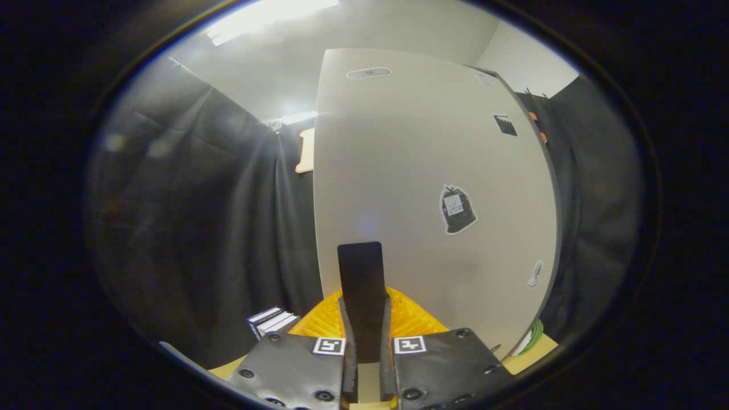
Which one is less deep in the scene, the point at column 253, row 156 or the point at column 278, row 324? the point at column 278, row 324
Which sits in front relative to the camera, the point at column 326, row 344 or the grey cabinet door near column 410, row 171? the point at column 326, row 344
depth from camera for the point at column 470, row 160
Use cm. around 16.6 centimetres
